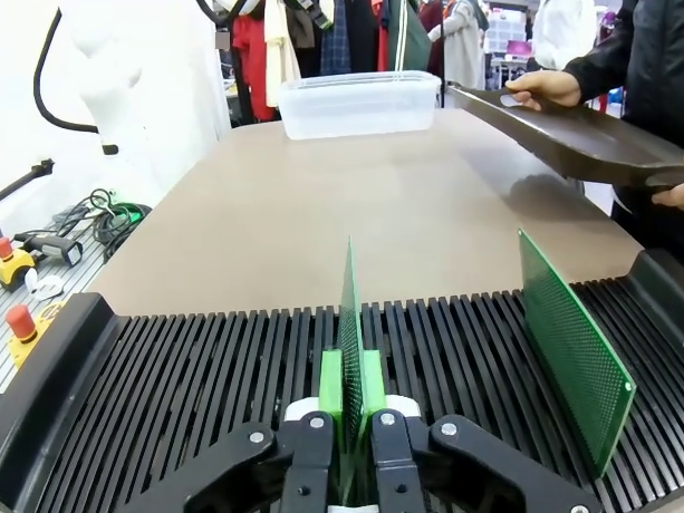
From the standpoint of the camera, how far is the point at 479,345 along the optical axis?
0.764 ft

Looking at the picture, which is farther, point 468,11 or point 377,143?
point 468,11

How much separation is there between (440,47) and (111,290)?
306.9 cm

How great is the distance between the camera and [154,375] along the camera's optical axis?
0.746ft

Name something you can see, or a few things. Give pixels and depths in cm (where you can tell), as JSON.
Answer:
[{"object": "green PCB", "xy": [350, 319]}, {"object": "long black rack", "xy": [190, 375], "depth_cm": 22.7}]

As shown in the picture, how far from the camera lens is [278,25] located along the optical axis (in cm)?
165.2

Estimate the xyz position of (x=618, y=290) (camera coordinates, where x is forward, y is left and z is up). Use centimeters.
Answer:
(25.7, -21.1, -2.5)

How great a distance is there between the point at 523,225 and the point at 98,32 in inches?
35.88

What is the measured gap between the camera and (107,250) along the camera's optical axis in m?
0.71

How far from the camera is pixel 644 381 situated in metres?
0.18

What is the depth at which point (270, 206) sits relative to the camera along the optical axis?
0.48 m

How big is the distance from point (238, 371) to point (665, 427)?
24.9 cm

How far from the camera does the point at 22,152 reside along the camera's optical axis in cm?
113.4

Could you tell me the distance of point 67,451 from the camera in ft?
0.57

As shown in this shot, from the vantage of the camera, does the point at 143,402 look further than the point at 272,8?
No

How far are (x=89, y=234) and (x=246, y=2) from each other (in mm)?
616

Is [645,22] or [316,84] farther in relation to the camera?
[316,84]

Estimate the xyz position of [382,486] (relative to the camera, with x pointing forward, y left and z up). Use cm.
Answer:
(7.6, -0.8, -4.9)
